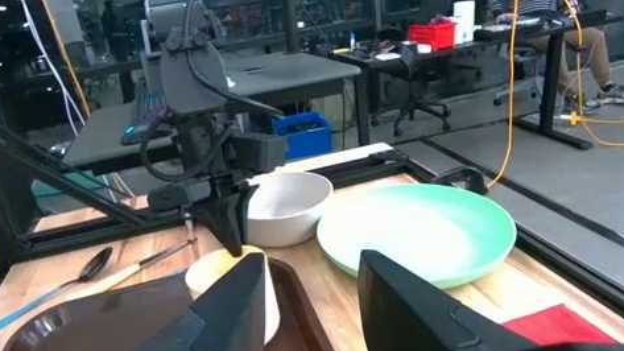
What left-right and up-down translation of the end effector aligns it with the red napkin at (556, 325), leaving depth alone?
(A) right: 27 cm and up: 21 cm
(B) right: 27 cm and down: 21 cm
(C) left: 27 cm and down: 21 cm
(D) left: 27 cm and up: 21 cm
=> B
How much should the claw move across and up or down to aim at the beige cup?
(A) right: 9 cm and up: 18 cm
(B) left: 9 cm and up: 18 cm
(C) right: 9 cm and down: 18 cm
(D) left: 9 cm and down: 18 cm
=> D
Along the gripper's pointing direction, how far is the fingertip plane from the red napkin at (556, 325)?
(A) 25 cm
(B) 102 cm
(C) 50 cm
(D) 205 cm
=> A
The beige cup: still ahead of the fingertips after they advance 20 cm in the direction they face?
(A) Yes
(B) No
=> A
